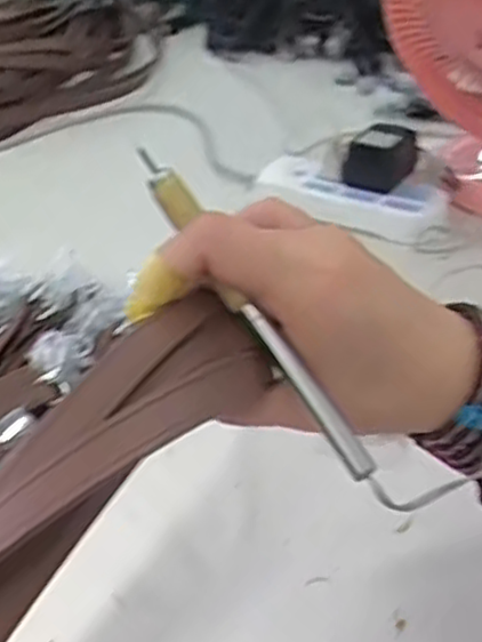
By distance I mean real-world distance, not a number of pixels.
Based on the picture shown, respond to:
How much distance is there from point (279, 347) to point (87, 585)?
0.23 m

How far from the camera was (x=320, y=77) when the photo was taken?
1.13 meters

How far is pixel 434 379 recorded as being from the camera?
277 millimetres

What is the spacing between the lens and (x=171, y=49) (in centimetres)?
123.3

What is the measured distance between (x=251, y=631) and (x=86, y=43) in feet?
3.10

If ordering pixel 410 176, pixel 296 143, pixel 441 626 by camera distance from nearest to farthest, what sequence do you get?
1. pixel 441 626
2. pixel 410 176
3. pixel 296 143

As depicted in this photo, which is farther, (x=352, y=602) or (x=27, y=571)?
(x=352, y=602)

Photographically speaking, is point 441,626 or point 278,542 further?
point 278,542

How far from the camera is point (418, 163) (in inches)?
32.05

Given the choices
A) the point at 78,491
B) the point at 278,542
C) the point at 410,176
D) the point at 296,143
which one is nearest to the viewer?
the point at 78,491

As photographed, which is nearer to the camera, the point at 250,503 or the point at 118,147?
the point at 250,503

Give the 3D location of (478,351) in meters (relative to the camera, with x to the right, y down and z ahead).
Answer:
(0.084, 0.011, 0.282)

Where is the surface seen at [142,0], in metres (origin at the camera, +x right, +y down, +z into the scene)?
(-0.162, -0.513, 1.399)

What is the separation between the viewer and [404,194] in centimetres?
79.0

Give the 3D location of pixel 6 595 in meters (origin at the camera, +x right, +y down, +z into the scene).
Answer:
(-0.064, 0.075, 0.207)

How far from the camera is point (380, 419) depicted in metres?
0.28

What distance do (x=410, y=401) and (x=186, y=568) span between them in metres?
0.22

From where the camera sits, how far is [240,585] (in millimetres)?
426

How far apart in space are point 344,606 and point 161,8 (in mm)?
1207

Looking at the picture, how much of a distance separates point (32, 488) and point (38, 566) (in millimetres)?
25

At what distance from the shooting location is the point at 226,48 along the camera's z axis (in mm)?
1284

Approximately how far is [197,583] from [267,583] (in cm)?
4.0

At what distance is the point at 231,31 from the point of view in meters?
1.28
